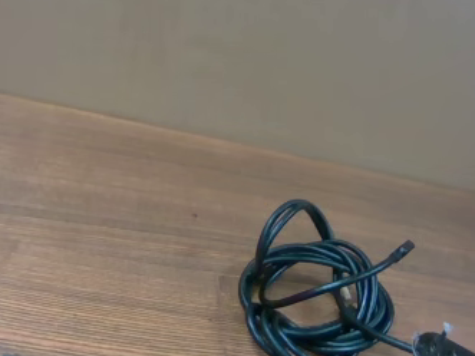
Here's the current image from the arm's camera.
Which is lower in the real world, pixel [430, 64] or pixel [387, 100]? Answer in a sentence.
It's pixel [387, 100].
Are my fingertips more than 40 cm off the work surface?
No
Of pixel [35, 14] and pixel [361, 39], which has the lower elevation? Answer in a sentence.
Pixel [35, 14] is lower.
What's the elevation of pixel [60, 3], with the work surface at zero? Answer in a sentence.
Its height is 12 cm.
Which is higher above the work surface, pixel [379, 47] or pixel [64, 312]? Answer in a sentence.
It's pixel [379, 47].
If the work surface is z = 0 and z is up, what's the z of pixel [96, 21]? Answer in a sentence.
It's 11 cm up.
